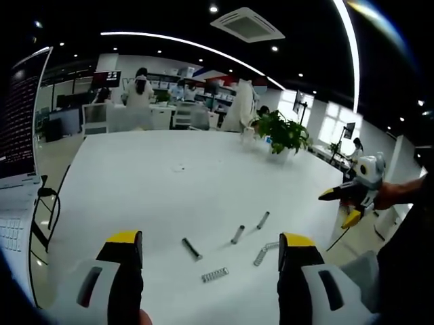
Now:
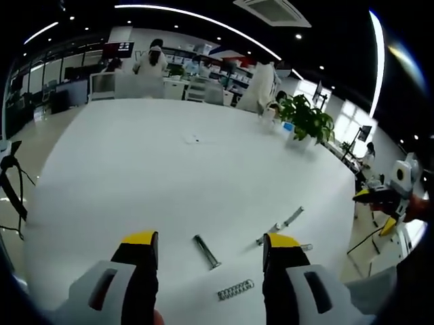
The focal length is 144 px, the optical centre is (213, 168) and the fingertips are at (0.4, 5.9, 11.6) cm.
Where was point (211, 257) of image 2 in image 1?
[197, 252]
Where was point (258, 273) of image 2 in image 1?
[233, 264]
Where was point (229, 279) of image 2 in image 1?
[210, 267]
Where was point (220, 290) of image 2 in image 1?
[203, 274]
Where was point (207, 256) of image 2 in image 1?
[193, 252]
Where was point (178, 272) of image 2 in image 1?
[168, 267]
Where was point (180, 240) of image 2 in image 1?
[171, 243]
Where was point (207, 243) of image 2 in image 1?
[192, 243]
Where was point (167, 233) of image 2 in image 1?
[158, 239]
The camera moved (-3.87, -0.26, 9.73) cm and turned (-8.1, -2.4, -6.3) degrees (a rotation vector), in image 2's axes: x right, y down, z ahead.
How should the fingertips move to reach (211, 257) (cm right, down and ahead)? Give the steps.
Same point in image 1: (197, 252)
Lens distortion: large, but it has little effect on this depth
Without the rotation = (197, 252) rotated by (8.1, 2.4, 6.3) degrees = (197, 225)
Disparity in y = 225 − 257 = -32 px
Pixels from centre = 225 − 168 = 57 px
Depth = (focal length × move down − pixels from centre × move ahead) ÷ disparity = (144 × (-0.26) − 57 × 9.73) ÷ (-32) = (-37.44 − 554.61) ÷ (-32) = -592.05 ÷ (-32) = 18.5 cm
Right of the camera ≈ -0.2 cm
Down from the camera ≈ 13.3 cm
From the fingertips = (right, down, depth) − fingertips = (-0.2, 13.3, 18.5) − (0.4, 5.9, 11.6) = (-0.6, 7.4, 6.9) cm
Between the fingers? no
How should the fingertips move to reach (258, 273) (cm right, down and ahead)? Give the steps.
Same point in image 1: (233, 264)
Lens distortion: too large to triangulate
Depth by eye ≈ 17.7 cm
Right of the camera ≈ 7.3 cm
Down from the camera ≈ 16.9 cm
From the fingertips = (right, down, depth) − fingertips = (7.3, 16.9, 17.7) − (0.4, 5.9, 11.6) = (6.9, 11.0, 6.1) cm
Between the fingers? no
